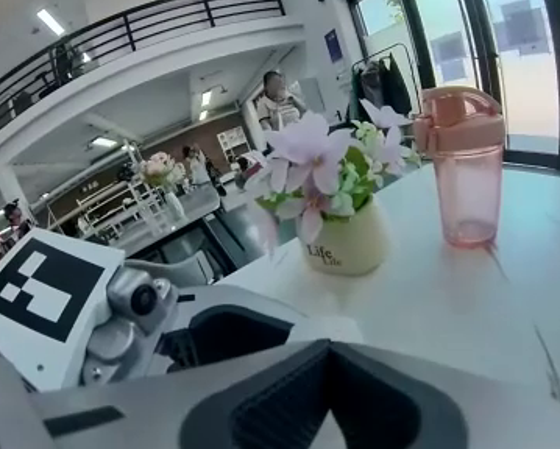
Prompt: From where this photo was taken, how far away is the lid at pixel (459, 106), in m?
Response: 0.17 meters

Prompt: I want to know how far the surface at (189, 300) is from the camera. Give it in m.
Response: 0.16 meters

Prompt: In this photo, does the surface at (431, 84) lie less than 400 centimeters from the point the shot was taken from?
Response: yes

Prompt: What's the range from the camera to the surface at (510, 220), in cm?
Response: 22 centimeters

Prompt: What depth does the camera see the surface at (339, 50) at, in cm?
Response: 289 centimeters

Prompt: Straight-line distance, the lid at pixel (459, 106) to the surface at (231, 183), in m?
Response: 5.44 meters

